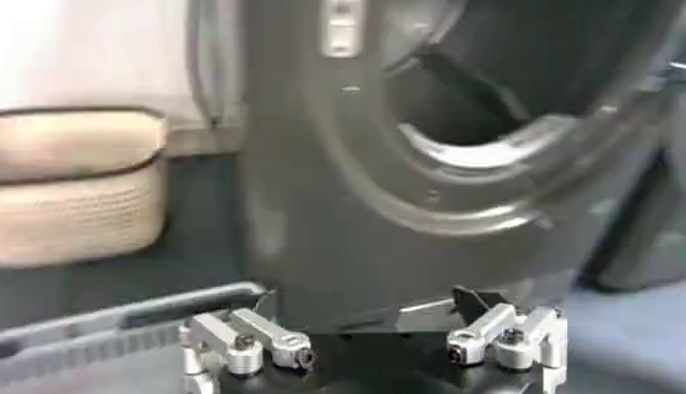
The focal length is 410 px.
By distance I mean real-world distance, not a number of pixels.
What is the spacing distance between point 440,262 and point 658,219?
45.0 centimetres

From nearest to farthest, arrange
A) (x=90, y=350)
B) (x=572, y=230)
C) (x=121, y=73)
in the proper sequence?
(x=90, y=350), (x=572, y=230), (x=121, y=73)

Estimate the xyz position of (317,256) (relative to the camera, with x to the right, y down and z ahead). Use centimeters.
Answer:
(-3.4, 7.9, 54.3)

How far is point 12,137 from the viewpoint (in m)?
0.922

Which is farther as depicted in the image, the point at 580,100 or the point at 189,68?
the point at 189,68

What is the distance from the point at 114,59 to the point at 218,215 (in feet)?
1.568

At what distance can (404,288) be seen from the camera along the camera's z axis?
620mm

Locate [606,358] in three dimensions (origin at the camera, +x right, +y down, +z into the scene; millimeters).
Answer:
(475, 292, 723)

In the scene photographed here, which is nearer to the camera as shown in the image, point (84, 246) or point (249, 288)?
point (249, 288)

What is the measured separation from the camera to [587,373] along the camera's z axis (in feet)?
2.282

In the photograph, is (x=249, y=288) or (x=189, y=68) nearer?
(x=249, y=288)

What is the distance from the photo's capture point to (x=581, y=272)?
0.846 metres

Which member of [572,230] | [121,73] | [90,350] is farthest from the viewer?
[121,73]

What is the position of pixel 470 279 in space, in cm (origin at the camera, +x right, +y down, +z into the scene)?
(20.7, 13.4, 65.8)

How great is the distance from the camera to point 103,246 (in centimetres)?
85.0

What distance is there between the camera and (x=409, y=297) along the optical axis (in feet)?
2.083

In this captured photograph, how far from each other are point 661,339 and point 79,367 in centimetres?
96.7

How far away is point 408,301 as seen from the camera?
2.103 ft

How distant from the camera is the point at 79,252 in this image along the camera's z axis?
2.746ft

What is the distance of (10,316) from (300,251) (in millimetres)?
650

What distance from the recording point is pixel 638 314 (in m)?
0.811

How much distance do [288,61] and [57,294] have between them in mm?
773

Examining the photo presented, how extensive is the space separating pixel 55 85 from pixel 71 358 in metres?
0.862
